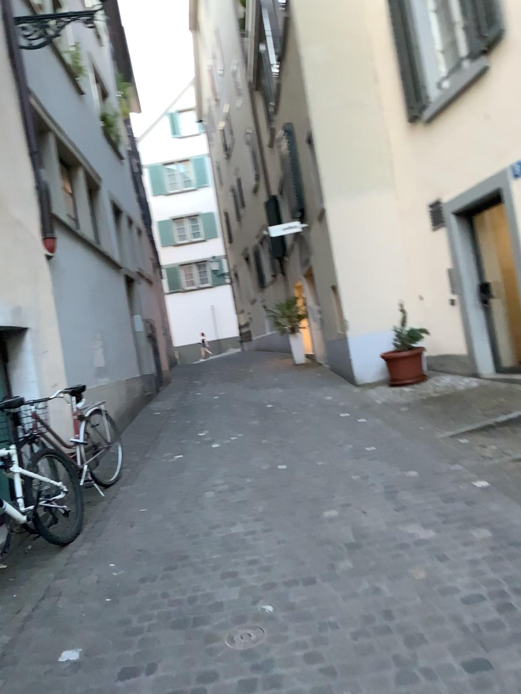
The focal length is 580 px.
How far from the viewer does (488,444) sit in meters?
4.48

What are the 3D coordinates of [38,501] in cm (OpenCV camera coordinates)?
(-139, 102, 362)

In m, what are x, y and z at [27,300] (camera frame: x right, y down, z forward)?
(-1.88, -0.31, 4.68)

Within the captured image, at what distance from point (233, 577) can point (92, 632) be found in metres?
0.72

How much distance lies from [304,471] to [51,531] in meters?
1.90

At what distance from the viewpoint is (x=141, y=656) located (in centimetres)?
240

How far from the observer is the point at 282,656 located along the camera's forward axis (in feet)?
7.43

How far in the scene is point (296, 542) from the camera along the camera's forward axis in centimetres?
327

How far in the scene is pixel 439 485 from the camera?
3.80 meters

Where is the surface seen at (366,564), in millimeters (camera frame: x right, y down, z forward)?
(535, 1122, 2885)

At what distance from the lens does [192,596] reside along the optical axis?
2826 mm

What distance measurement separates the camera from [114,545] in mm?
3652

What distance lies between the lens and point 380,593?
2594mm

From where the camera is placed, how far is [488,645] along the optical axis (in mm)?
2135

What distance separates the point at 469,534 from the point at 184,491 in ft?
7.58

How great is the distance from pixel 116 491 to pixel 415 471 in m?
2.47
